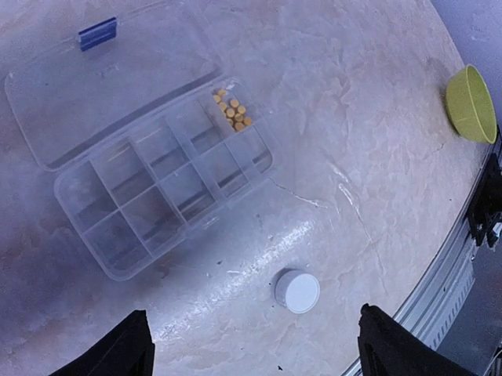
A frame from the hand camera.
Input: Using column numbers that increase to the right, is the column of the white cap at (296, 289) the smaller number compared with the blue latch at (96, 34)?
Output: no
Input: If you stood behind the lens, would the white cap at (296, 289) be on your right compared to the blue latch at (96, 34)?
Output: yes
